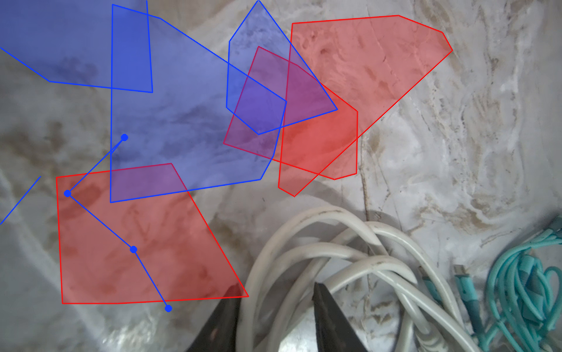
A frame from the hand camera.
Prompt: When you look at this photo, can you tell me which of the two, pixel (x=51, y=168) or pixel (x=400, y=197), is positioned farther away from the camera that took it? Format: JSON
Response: {"value": "pixel (x=400, y=197)"}

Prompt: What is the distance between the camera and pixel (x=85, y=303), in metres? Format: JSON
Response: {"value_m": 0.077}

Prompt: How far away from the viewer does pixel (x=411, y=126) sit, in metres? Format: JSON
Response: {"value_m": 0.131}

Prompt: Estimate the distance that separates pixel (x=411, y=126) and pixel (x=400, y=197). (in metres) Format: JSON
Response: {"value_m": 0.045}

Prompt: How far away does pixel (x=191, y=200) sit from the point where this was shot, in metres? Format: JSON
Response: {"value_m": 0.090}

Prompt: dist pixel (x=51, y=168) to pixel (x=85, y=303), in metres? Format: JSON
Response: {"value_m": 0.051}

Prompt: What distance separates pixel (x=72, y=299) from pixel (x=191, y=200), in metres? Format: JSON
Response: {"value_m": 0.055}

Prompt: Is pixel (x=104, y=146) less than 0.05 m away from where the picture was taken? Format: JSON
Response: {"value": false}

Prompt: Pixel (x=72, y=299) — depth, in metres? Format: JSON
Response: {"value_m": 0.076}

